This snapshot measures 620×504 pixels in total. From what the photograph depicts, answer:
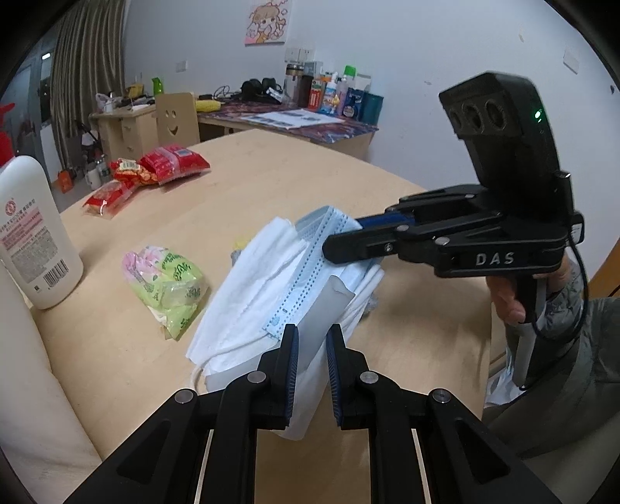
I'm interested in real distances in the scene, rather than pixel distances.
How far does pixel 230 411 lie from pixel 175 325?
0.357ft

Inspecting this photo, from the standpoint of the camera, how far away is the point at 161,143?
32.91 inches

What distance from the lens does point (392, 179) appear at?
42.6 cm

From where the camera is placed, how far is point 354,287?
147mm

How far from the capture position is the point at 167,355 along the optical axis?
13.7 centimetres

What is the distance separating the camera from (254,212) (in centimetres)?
26.8

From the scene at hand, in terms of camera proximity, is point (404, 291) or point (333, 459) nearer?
point (333, 459)

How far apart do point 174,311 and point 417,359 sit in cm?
18.7

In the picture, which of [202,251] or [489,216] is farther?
[202,251]

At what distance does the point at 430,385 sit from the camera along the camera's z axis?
153 millimetres

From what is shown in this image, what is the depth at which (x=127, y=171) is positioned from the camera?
24.0cm

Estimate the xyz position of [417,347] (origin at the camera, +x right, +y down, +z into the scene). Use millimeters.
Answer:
(87, 63, 175)

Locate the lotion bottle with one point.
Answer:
(30, 236)

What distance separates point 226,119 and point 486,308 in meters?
0.811

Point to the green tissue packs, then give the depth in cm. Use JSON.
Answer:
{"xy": [170, 287], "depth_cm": 14.7}

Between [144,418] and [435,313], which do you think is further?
[435,313]

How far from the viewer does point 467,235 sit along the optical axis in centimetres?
9.8

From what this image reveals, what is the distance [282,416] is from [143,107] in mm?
1650

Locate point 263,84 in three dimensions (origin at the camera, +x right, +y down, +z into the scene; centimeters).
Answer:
(-23.1, -89.7, 88.2)
